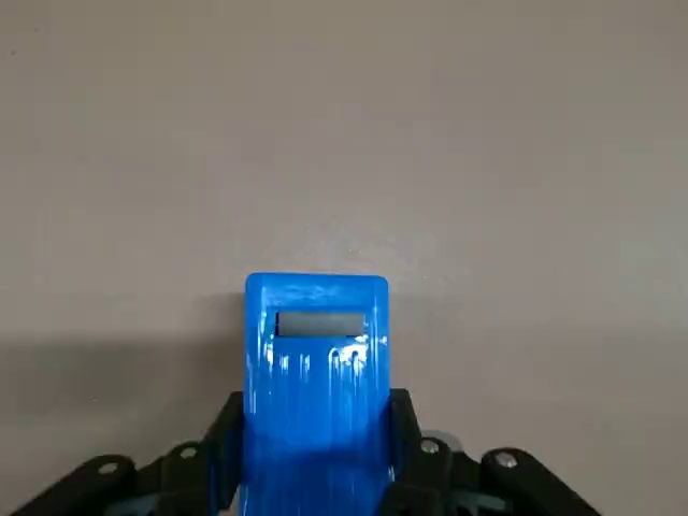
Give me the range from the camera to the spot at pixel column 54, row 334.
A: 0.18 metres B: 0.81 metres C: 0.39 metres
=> A
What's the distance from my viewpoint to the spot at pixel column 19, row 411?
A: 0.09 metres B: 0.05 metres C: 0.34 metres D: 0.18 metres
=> D
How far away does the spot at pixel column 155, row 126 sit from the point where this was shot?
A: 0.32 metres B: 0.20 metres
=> B
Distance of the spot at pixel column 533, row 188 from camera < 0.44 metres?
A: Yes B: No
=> A
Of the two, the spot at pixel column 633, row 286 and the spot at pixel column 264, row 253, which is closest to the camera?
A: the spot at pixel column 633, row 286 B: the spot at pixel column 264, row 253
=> B
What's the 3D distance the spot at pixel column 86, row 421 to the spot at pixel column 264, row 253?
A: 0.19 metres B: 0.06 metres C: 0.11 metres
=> C
